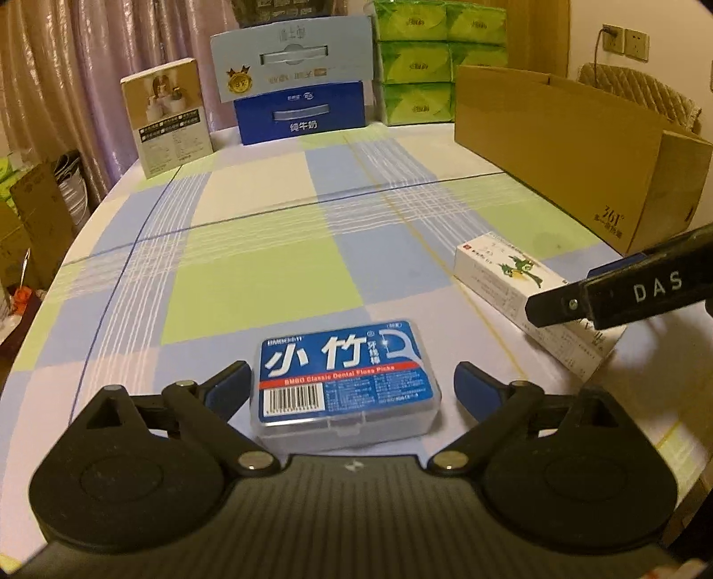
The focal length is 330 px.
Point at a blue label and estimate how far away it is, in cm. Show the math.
Location: (345, 370)
Edges: (258, 383), (422, 360)
Size in the image = sqrt((422 - 258)^2 + (383 - 360)^2) = 166 px
Actual size ≈ 7.3 cm
Distance = focal length * actual size / size in the image = 330 * 7.3 / 166 = 14.5 cm
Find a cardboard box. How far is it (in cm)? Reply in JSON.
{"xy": [607, 159], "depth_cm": 22.7}
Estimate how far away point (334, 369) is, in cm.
14.1
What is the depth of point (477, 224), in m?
0.301
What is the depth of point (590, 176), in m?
0.257
